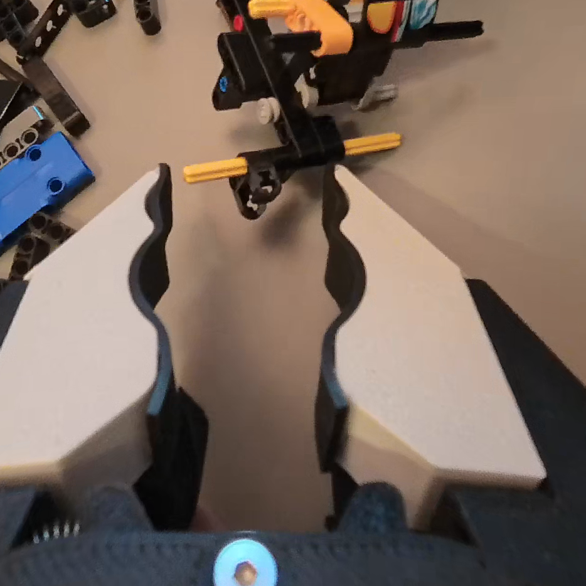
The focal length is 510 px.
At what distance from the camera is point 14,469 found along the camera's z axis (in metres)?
0.063

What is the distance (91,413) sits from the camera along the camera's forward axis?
70 mm

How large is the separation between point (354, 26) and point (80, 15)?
11.9cm

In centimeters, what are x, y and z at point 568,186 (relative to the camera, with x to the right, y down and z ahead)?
(7.9, -3.3, 15.2)

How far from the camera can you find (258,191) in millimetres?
134

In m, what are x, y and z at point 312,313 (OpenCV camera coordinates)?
(0.005, 0.004, 0.155)

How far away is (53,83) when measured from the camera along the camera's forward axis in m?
0.171

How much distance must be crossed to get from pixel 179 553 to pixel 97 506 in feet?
0.041

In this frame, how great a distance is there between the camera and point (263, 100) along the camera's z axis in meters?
0.141

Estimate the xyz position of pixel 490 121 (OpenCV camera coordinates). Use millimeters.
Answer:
(61, -55, 158)

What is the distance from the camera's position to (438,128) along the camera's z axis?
0.524ft

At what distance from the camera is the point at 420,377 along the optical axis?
78mm

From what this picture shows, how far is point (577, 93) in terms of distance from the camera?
156 mm

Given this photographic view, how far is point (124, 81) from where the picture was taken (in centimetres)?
17.7
